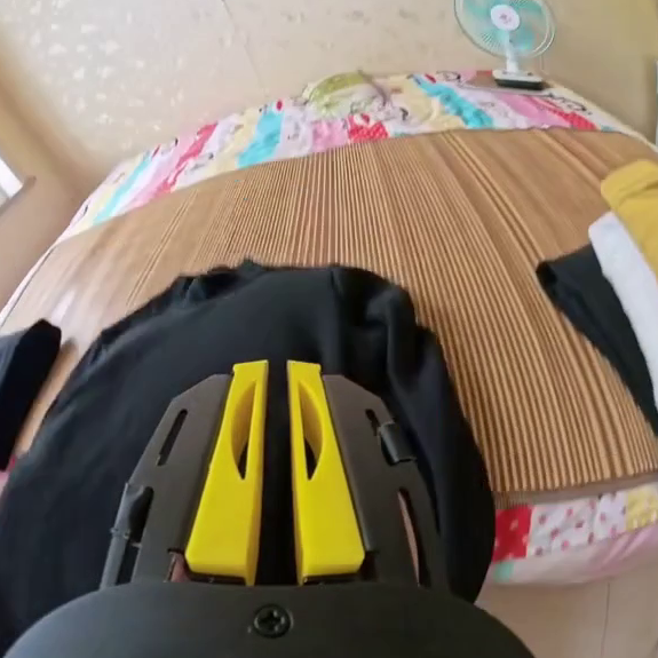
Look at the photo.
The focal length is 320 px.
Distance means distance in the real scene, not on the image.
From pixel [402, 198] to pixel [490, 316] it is 28.9 centimeters.
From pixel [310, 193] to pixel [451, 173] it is 27.8 centimeters.
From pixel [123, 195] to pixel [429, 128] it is 110.3 centimeters.
